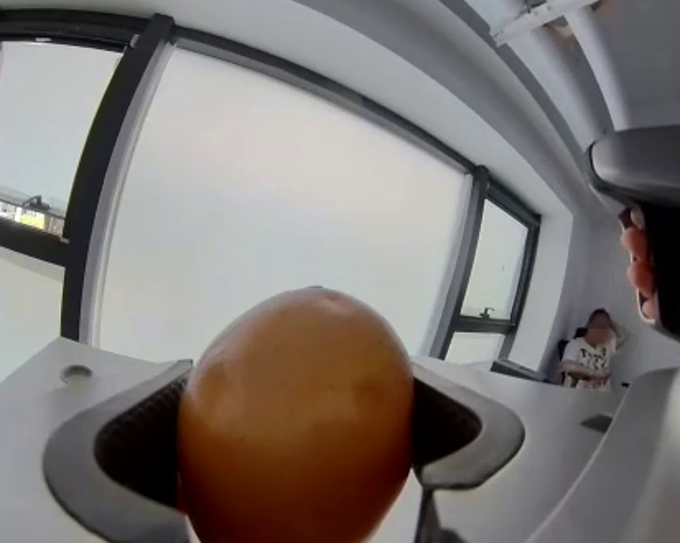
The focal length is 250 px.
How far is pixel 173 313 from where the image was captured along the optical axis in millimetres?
766

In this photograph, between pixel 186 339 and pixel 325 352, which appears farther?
pixel 186 339

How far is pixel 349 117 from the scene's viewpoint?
93.0 centimetres

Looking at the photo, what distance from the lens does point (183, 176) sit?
0.686 m

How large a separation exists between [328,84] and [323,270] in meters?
0.741

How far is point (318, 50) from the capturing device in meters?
0.630

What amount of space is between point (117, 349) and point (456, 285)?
159.9cm

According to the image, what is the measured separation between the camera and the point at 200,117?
2.175 ft

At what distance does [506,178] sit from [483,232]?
0.343 metres

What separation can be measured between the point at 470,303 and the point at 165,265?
5.272 ft

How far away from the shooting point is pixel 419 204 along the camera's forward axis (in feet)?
3.921

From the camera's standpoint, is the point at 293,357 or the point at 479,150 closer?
the point at 293,357

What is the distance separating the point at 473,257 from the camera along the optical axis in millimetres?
1340

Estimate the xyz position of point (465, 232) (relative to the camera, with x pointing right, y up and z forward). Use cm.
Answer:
(69.7, 20.0, 133.0)

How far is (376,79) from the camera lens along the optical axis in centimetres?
74.6

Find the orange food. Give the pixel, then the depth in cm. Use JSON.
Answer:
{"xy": [298, 428], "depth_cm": 5.9}

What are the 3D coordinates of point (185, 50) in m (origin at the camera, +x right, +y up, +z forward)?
(-0.523, 0.784, 0.565)

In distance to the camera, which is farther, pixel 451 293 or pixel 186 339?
pixel 451 293
